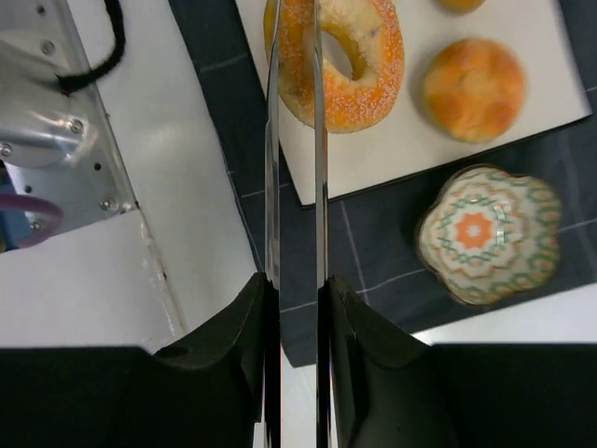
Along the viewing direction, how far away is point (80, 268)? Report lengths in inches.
Roughly 11.9 in
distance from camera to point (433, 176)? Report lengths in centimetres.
Roughly 27.7 cm
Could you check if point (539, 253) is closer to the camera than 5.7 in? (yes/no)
No
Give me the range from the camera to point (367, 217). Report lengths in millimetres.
Roughly 285 mm
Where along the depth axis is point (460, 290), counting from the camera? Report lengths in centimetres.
Roughly 26.6 cm
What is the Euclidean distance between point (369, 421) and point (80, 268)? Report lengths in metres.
Roughly 0.317 m
